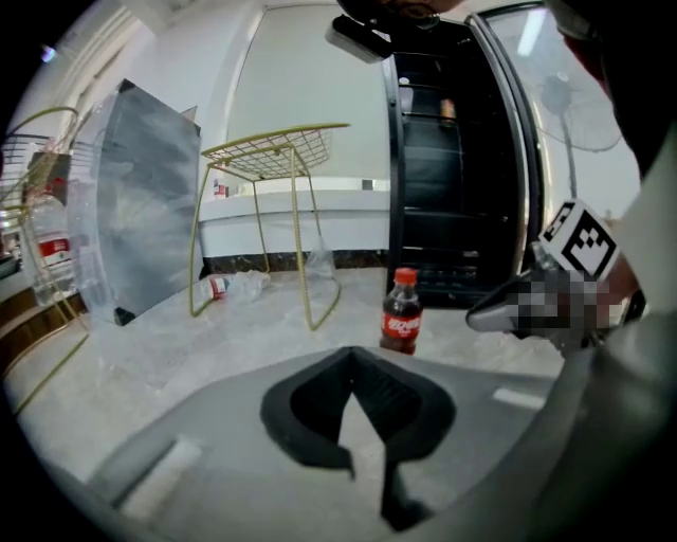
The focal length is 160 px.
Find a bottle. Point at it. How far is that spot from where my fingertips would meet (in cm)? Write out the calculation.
Where the fingertips would meet: at (356, 342), depth ~ 11.0 cm
Bottle: at (402, 311), depth ~ 20.4 cm
Ahead = object depth - fingertip depth = 20.4 - 11.0 = 9.4 cm
Right of the fingertips ~ 6.8 cm
Down from the fingertips ~ 0.5 cm
Distance = sqrt(ahead**2 + right**2 + down**2) = sqrt(9.4**2 + 6.8**2 + 0.5**2) = 11.6 cm
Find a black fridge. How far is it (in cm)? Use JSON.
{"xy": [454, 159], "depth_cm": 48.6}
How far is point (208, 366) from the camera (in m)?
0.21
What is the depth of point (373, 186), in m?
0.90
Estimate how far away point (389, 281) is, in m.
0.39
